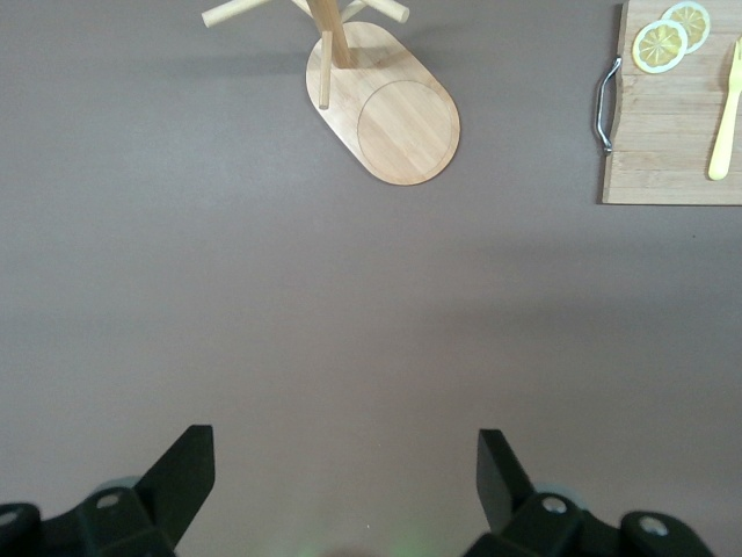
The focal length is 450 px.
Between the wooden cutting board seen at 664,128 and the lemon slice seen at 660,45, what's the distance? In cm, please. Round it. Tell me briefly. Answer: About 9 centimetres.
